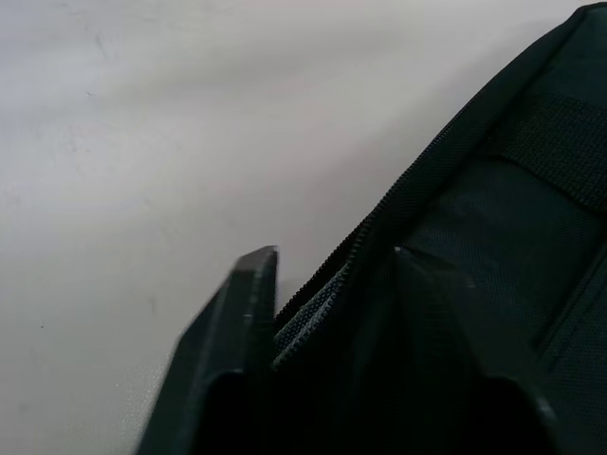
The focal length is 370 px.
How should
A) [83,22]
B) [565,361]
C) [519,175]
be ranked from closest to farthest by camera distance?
[565,361]
[519,175]
[83,22]

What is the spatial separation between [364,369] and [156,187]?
90mm

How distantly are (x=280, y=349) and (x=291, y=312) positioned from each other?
12mm

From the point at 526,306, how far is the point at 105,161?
143 mm

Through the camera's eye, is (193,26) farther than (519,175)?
Yes

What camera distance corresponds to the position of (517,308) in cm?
9.9

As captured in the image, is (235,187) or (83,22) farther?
(83,22)

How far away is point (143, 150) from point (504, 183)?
12.5 cm

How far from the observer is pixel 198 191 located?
12.9 cm

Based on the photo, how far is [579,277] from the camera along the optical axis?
0.101m

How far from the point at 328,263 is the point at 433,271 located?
2.9 cm

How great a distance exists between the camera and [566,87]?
0.435 feet

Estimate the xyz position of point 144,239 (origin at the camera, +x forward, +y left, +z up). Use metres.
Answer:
(0.119, 0.051, -0.005)

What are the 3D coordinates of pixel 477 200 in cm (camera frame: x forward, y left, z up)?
(11.4, -5.4, 0.7)

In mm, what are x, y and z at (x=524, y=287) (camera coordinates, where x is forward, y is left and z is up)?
(102, -61, -18)

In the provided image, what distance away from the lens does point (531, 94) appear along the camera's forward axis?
13.2cm

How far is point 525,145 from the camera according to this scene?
4.76 inches

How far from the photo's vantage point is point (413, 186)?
0.336ft

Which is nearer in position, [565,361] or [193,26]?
[565,361]

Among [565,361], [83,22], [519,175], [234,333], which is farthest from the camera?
[83,22]

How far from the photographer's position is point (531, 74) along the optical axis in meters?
0.135

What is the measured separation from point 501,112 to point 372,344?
9.1cm

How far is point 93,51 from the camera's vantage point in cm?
16.2
